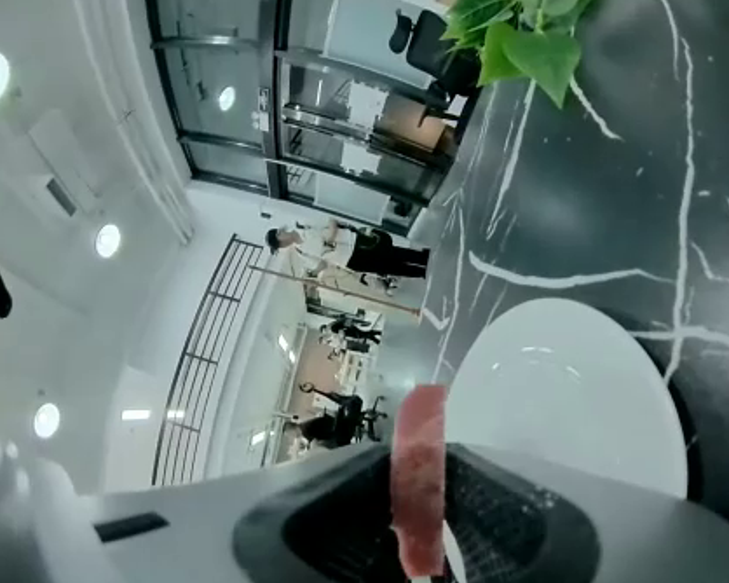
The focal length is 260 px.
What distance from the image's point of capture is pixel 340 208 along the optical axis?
15.513 ft

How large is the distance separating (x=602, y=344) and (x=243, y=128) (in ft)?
15.659

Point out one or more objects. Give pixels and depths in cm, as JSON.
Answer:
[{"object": "meat", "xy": [421, 465], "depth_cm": 8.2}, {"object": "plate", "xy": [572, 393], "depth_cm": 7.8}]

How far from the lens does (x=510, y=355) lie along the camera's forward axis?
0.123 metres

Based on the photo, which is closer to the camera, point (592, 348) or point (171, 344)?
point (592, 348)

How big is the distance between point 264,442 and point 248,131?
209.14 inches

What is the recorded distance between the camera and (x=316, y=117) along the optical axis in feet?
10.921

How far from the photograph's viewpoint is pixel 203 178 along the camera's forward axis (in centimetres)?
459.2

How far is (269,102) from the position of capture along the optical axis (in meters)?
3.159

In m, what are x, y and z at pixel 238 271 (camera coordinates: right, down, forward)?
(-2.445, -0.406, 5.034)

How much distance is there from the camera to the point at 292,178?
440.7 centimetres

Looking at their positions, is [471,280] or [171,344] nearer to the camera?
[471,280]

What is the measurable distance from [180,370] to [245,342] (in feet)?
4.182

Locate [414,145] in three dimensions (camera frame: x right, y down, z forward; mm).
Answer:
(616, -2001, 3357)

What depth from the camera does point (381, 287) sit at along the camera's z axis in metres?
4.834

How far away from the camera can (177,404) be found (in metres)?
4.053

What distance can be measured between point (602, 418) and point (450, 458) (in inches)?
2.24
